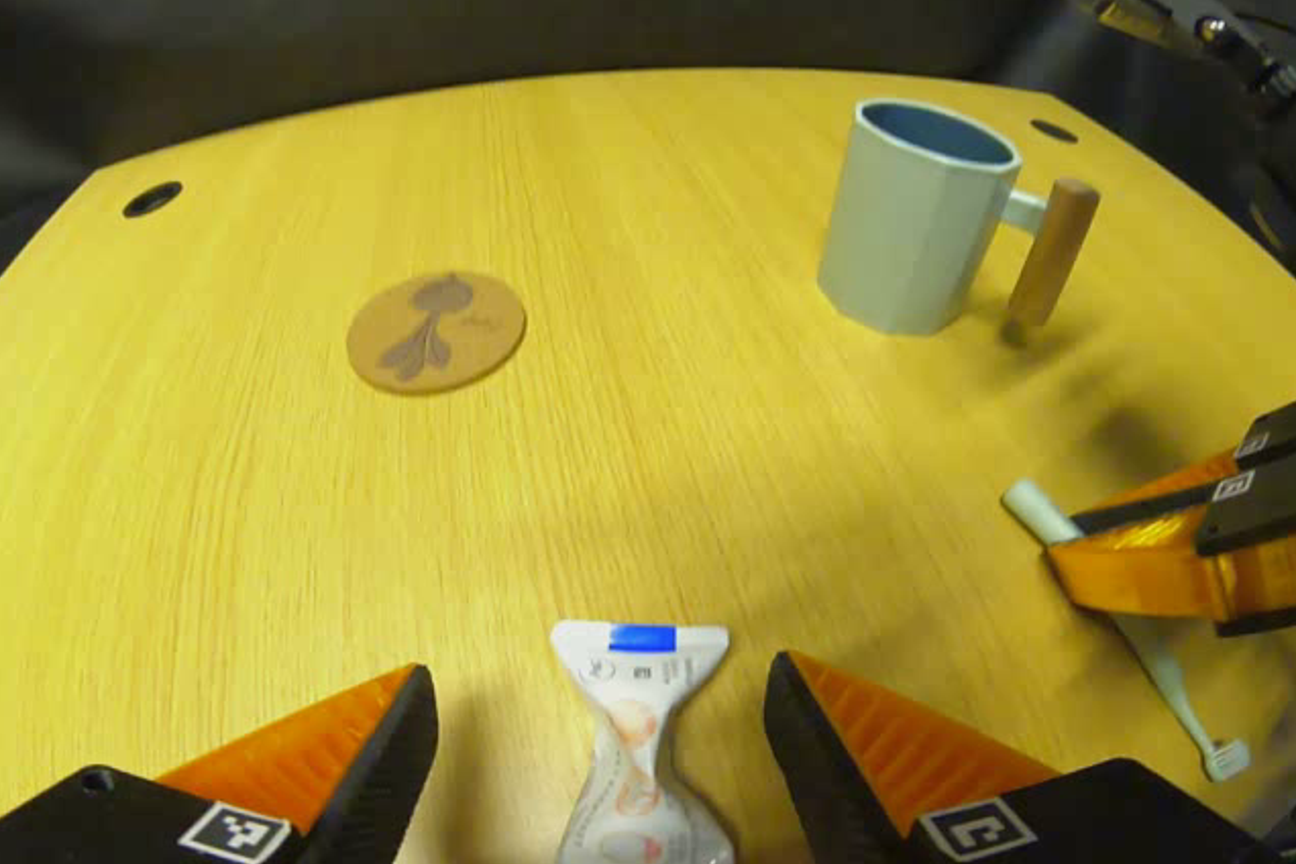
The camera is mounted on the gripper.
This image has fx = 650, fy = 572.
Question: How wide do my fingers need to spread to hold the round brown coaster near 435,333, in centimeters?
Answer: 8.1 cm.

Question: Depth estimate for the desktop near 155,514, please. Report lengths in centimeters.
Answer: 20.7 cm.

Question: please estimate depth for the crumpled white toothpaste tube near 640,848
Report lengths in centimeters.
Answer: 11.8 cm.

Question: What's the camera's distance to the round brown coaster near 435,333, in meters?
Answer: 0.272 m.

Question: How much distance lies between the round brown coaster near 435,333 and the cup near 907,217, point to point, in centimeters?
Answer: 20.3 cm.

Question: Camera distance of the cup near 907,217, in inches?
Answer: 8.9 in.

